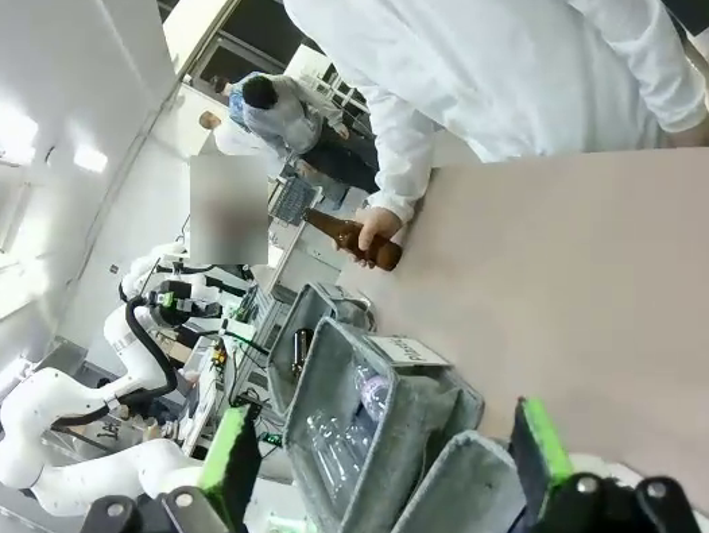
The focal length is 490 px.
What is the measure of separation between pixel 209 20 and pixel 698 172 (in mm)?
6093

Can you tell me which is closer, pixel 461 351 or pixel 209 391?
pixel 461 351

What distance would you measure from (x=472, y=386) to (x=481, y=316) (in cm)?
9.1

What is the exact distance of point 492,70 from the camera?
593mm

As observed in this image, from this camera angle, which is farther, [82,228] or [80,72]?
[82,228]

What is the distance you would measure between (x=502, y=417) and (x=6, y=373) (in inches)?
198.19

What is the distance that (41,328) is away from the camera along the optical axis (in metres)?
4.506

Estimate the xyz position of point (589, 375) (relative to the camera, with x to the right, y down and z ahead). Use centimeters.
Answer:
(20.5, 9.5, 38.2)

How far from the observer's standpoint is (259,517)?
0.962 meters

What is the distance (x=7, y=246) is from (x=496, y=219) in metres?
3.706

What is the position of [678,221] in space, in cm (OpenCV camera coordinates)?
(28.2, -4.0, 35.7)

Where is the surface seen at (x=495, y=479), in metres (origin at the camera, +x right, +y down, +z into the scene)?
(0.124, 0.189, 0.390)

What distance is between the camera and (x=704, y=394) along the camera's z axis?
27.1cm

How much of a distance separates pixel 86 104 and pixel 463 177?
12.054ft

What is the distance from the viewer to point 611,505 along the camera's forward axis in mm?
90

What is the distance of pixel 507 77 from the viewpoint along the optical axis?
592 mm

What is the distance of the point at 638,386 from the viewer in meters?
0.329

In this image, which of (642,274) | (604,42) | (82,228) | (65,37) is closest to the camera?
(642,274)

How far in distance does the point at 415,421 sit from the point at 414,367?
0.102m

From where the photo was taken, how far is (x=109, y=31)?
3.029 m

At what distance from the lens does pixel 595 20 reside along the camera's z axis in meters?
0.497

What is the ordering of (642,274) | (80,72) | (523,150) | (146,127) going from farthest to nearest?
(146,127)
(80,72)
(523,150)
(642,274)
